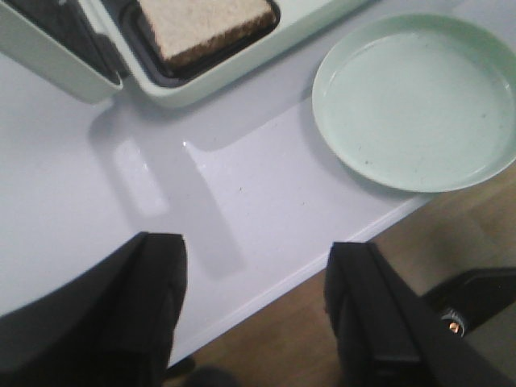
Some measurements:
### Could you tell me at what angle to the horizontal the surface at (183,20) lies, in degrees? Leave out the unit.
3

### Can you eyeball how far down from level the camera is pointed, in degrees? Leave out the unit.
70

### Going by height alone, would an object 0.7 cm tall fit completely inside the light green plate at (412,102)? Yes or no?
yes

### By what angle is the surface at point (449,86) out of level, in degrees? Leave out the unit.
2

